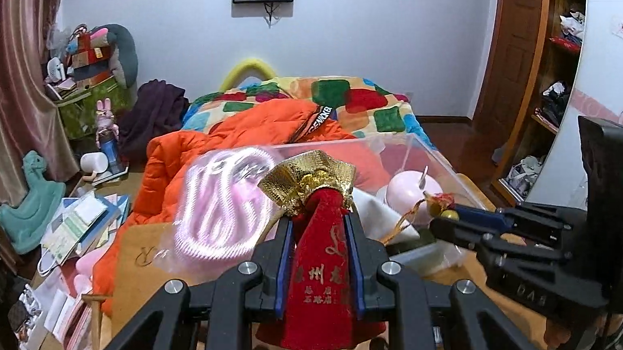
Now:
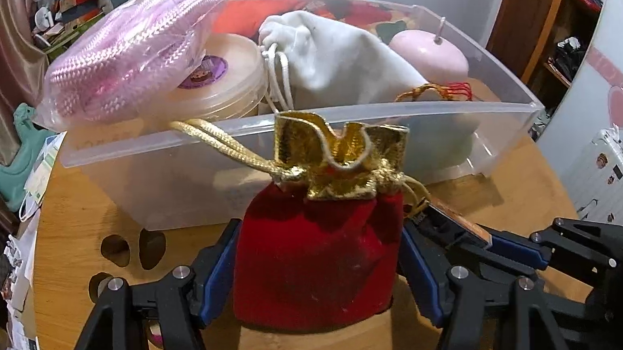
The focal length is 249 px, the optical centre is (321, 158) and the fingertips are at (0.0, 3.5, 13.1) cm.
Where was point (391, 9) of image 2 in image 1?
[389, 141]
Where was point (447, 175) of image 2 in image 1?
[429, 271]
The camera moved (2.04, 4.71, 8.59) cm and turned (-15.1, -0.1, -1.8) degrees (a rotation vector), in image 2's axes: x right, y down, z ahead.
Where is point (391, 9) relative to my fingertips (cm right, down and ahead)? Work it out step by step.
Same point in image 1: (389, 141)
Lens distortion: too large to triangulate
Estimated depth ≈ 20.0 cm
Right of the camera ≈ 6.7 cm
Down from the camera ≈ -14.2 cm
Offset = (right, down, depth) − fingertips = (6.7, -14.2, 20.0) − (0.0, 3.5, 13.1) = (6.7, -17.7, 6.9) cm
Between the fingers? no
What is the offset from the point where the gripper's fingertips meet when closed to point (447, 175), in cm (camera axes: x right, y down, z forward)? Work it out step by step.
Same point in image 1: (429, 271)
Lens distortion: too large to triangulate
Estimated depth ≈ 15.5 cm
Right of the camera ≈ 8.6 cm
Down from the camera ≈ 1.2 cm
Offset = (right, down, depth) − fingertips = (8.6, 1.2, 15.5) − (0.0, 3.5, 13.1) = (8.6, -2.3, 2.4) cm
Between the fingers? no
